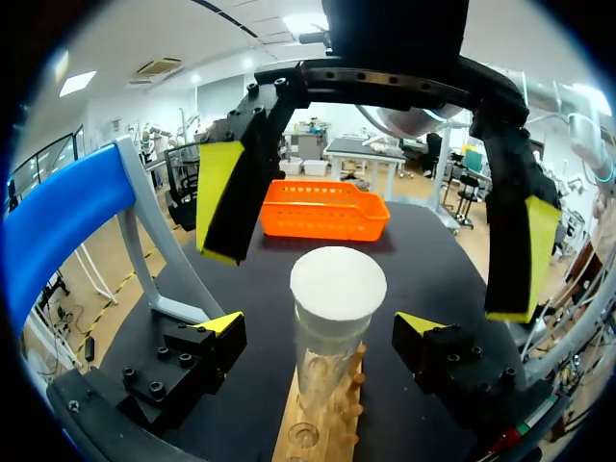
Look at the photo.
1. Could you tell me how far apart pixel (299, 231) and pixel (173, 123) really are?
~5.814 meters
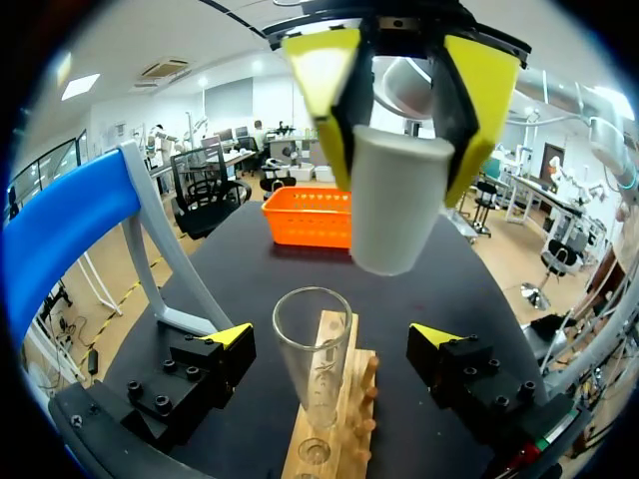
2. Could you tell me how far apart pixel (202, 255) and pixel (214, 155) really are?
~1.508 meters
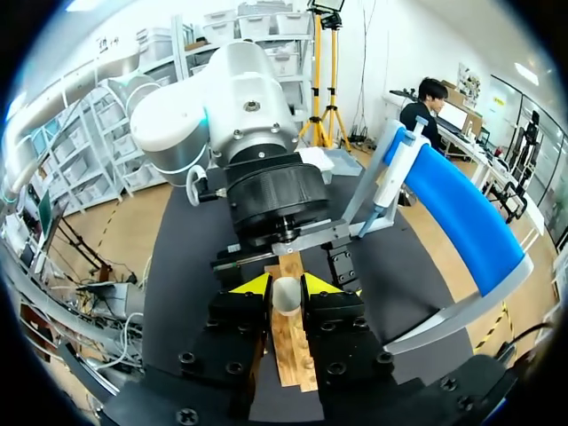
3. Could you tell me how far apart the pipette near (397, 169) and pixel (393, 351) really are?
~0.295 meters
